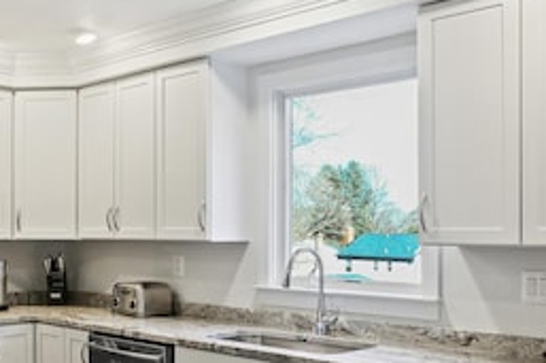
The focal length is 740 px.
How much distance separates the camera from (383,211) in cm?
362

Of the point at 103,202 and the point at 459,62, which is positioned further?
the point at 103,202

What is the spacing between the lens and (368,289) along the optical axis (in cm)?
357

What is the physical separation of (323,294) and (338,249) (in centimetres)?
28

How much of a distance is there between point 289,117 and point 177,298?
1213 mm

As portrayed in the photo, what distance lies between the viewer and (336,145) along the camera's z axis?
3.81 m

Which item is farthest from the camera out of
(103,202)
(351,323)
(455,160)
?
(103,202)

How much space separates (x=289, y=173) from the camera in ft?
13.1

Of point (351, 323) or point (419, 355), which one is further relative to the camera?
point (351, 323)

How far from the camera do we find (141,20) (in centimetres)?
385

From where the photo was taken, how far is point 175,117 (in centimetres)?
396

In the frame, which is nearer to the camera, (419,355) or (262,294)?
(419,355)

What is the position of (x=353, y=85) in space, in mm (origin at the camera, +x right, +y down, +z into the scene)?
(371, -454, 3751)

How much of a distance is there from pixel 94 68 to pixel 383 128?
1.77 meters

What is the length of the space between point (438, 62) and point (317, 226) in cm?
116

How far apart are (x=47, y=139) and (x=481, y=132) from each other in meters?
2.65

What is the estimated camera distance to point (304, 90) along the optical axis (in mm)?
3906

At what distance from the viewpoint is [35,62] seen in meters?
4.44

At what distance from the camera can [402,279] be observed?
349 cm

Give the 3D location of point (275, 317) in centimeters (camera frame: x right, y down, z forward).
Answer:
(0, 69, 379)

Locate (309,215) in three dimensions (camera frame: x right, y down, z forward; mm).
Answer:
(171, 180, 3885)

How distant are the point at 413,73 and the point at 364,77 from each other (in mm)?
242

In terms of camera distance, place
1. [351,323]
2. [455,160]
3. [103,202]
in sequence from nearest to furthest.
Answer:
[455,160] → [351,323] → [103,202]
